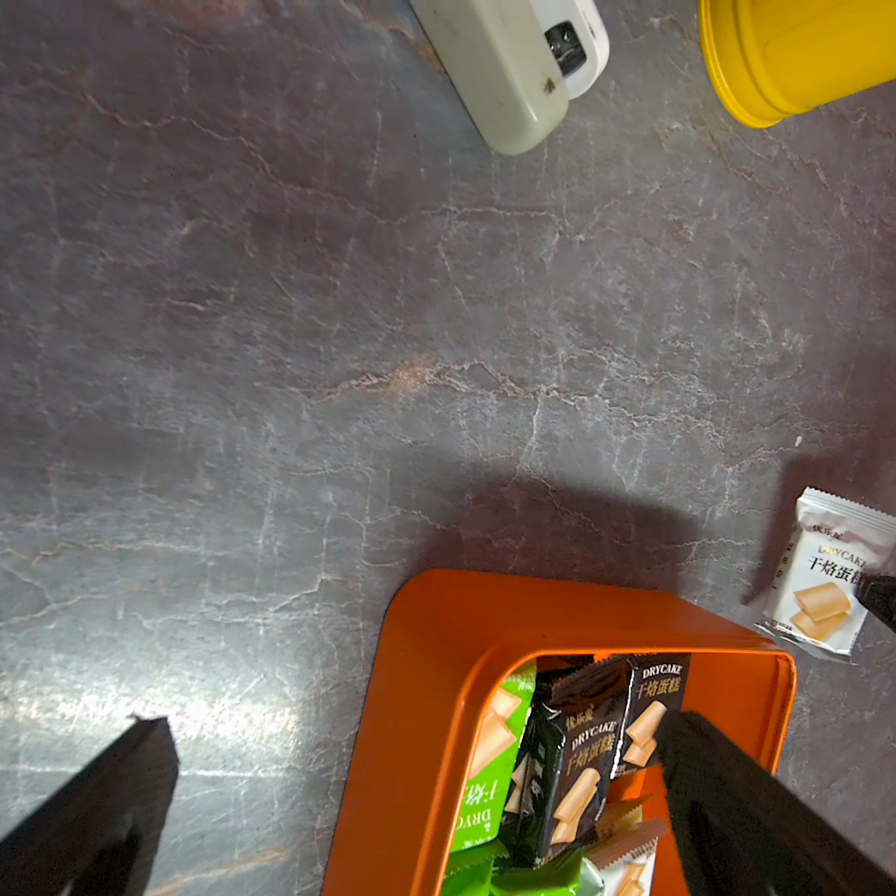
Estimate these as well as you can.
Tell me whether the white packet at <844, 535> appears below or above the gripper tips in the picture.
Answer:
above
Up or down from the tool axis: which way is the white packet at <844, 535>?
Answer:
down
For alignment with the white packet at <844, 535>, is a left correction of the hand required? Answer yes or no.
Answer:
no
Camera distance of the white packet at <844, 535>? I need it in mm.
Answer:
~300 millimetres
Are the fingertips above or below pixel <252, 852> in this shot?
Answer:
above
